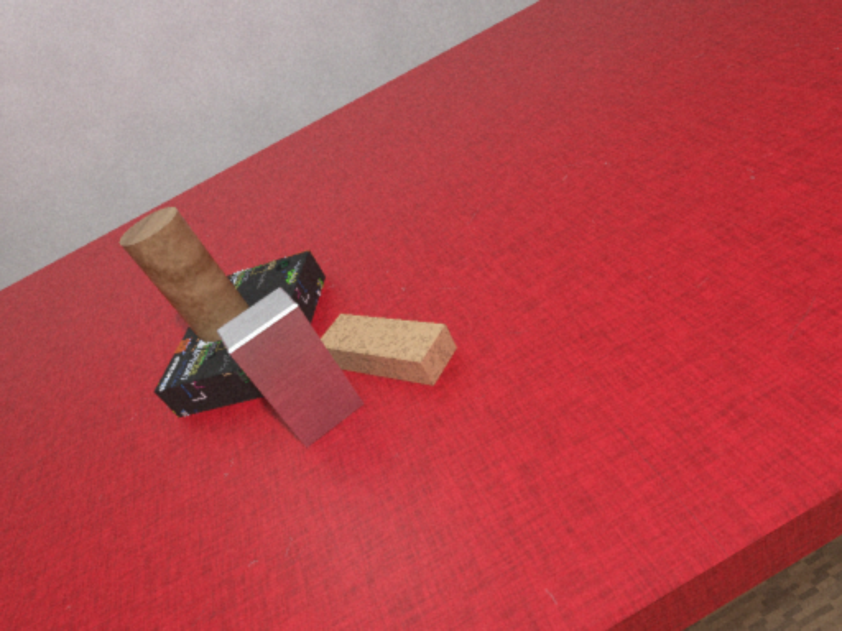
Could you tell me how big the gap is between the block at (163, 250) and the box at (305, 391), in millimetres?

23

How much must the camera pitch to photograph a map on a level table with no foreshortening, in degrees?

54

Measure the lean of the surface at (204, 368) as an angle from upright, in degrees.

89

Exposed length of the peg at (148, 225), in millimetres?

65

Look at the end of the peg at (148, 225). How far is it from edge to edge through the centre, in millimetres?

31

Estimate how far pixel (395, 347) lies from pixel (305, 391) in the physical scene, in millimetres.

43

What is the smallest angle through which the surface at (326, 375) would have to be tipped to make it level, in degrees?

90

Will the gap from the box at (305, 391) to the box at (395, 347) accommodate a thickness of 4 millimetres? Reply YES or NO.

YES

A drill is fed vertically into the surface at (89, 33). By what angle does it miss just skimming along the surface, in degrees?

0

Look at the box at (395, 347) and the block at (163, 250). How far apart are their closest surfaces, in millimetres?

20

